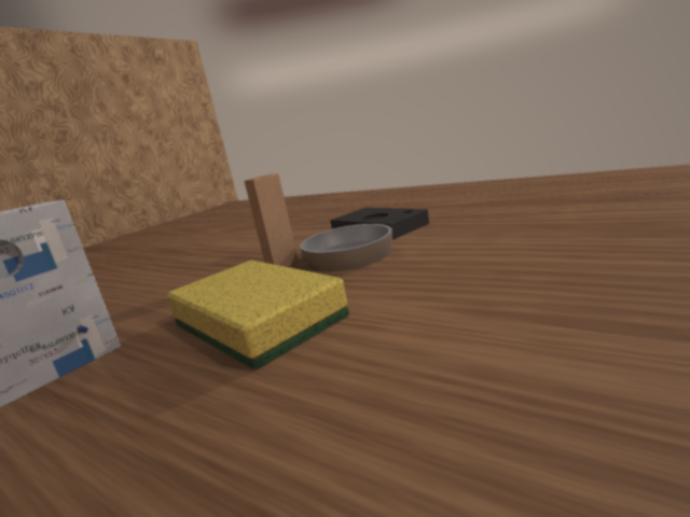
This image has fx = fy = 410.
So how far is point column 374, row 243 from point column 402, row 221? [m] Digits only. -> 0.08
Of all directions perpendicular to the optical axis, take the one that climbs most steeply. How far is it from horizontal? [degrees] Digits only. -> 73
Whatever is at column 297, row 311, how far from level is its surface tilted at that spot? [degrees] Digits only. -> 89
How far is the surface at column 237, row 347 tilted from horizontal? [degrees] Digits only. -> 87
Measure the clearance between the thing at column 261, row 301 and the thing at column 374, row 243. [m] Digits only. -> 0.04
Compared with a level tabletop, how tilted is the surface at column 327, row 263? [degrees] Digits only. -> 77
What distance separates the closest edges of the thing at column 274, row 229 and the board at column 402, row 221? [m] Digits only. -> 0.09
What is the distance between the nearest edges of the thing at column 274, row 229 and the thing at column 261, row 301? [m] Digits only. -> 0.04
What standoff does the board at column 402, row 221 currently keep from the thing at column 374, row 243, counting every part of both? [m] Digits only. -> 0.01
